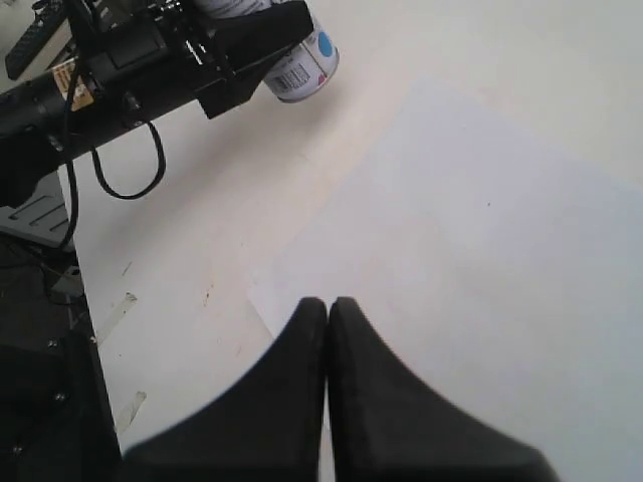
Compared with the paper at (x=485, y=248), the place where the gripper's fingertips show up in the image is lower.
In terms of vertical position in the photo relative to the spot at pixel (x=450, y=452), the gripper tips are further up.
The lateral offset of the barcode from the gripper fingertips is 0.02 m left.
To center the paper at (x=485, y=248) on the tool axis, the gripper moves 0.11 m right and 0.05 m down.
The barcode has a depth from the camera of 0.39 m.
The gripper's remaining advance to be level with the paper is 0.19 m.
